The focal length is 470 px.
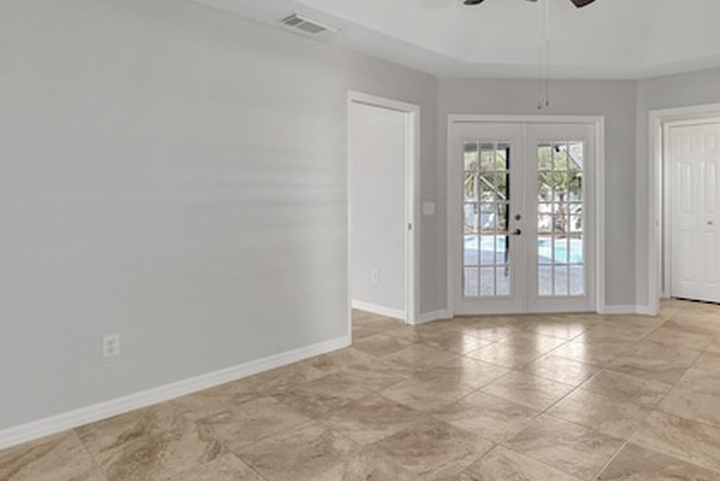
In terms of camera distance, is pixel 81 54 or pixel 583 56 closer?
pixel 81 54

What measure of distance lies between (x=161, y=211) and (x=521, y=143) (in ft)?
11.7

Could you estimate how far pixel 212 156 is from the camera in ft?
11.1

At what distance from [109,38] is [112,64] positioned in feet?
0.49

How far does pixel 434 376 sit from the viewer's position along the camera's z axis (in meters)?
3.43

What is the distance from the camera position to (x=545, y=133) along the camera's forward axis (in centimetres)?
490

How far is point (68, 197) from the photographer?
2909mm

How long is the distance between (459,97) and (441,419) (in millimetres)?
3365

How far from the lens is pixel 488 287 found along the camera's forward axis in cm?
508

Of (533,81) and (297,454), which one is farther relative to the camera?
(533,81)

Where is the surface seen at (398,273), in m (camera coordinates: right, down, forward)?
(0.44, 0.34, 5.02)

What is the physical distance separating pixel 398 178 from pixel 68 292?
2962 mm

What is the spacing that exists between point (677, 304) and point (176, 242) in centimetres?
543

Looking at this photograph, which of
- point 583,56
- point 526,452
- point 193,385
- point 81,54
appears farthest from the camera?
point 583,56

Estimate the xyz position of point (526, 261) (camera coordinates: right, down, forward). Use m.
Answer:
(1.84, 0.22, 4.99)

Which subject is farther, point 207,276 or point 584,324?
point 584,324

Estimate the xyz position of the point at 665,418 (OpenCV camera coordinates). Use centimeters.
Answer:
(179, 104, 260)

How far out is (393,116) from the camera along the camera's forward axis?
490 cm

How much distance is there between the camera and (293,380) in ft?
11.6

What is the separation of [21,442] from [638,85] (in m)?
5.77

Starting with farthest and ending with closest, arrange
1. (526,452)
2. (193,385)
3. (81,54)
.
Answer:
(193,385) → (81,54) → (526,452)

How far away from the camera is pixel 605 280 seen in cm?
490

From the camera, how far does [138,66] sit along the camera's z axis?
3.07m
